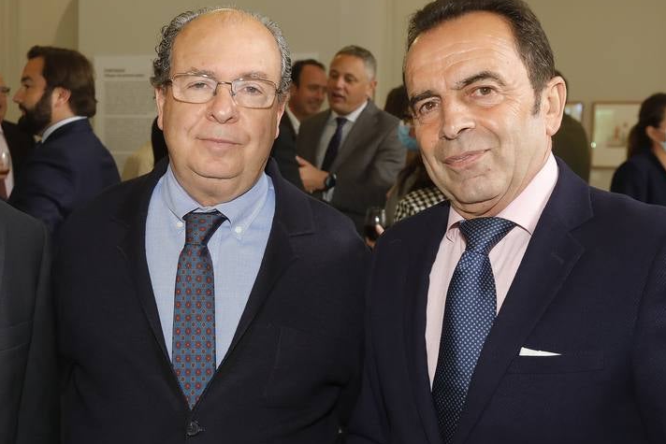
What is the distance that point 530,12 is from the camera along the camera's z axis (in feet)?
5.45

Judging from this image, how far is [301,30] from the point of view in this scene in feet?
20.2

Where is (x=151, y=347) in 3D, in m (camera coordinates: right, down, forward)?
(-0.37, 0.26, 1.74)

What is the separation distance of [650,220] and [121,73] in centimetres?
545

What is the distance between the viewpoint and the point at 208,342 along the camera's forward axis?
1.78m

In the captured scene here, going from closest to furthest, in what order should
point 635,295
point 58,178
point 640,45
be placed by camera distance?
1. point 635,295
2. point 58,178
3. point 640,45

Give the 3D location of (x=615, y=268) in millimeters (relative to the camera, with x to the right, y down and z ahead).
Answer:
(465, 79, 1516)

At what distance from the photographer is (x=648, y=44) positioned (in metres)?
10.8

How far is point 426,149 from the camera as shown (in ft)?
5.42

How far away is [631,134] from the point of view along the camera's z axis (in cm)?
512

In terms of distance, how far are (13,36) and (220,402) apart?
36.4 feet

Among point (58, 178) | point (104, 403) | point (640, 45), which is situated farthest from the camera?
point (640, 45)

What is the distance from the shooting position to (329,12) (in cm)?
611

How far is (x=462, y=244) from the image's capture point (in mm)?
1752

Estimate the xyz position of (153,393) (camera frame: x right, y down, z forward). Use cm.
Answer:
(-36, 35, 173)

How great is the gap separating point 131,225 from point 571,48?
10.0 meters

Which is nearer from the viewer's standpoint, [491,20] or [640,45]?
[491,20]

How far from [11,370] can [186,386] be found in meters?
0.36

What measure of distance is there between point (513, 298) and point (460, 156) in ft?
0.89

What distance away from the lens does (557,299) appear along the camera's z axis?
153 cm

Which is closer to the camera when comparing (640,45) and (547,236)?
(547,236)

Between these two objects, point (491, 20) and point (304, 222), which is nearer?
point (491, 20)

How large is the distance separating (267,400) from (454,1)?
855mm
